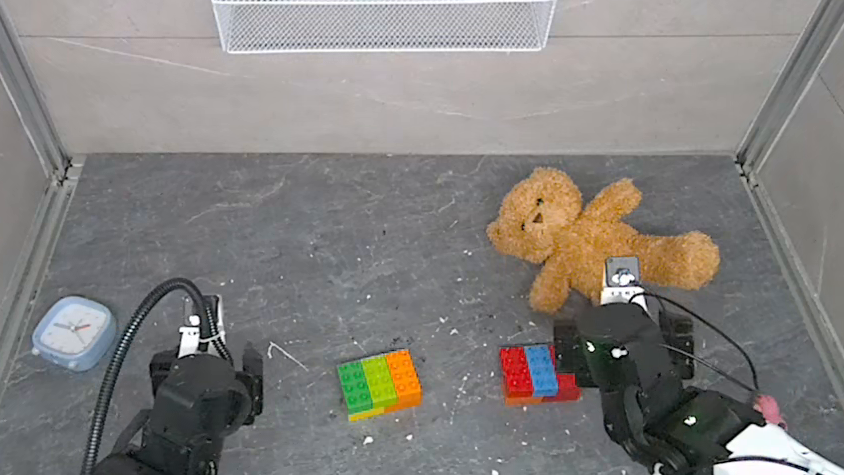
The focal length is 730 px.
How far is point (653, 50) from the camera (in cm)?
110.7
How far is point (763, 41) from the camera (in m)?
1.10
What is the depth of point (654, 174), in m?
1.22
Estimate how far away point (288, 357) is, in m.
0.99
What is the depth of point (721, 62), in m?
1.12
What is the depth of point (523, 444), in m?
0.92
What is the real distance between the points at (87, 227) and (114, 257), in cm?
8.3
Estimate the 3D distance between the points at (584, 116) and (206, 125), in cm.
62.4
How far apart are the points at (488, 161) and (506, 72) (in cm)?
16.7
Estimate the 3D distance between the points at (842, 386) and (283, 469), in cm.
78.0
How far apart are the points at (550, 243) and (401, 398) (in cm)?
30.7
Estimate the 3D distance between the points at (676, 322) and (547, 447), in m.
0.26
